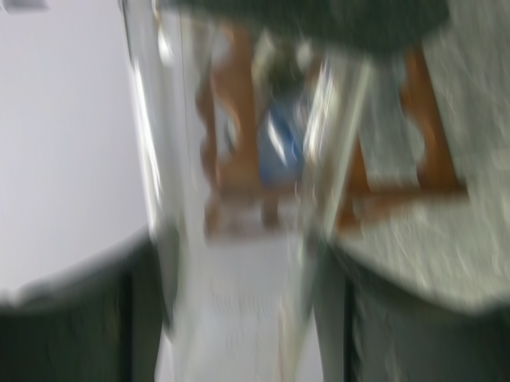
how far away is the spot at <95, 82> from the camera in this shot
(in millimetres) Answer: Approximately 606 mm
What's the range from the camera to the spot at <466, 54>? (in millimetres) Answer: Approximately 353 mm
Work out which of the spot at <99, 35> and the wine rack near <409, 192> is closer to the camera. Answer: The wine rack near <409, 192>
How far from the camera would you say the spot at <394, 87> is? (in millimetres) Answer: Approximately 460 mm
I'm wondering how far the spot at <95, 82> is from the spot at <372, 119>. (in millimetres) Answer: Approximately 474 mm
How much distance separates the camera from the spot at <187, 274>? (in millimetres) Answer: Approximately 114 mm
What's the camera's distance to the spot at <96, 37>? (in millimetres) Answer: Approximately 612 mm
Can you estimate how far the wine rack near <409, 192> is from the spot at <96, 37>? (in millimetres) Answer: Approximately 583 mm
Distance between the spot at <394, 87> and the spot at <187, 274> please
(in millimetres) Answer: Approximately 439 mm
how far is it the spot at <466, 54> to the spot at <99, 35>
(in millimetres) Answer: Approximately 577 mm
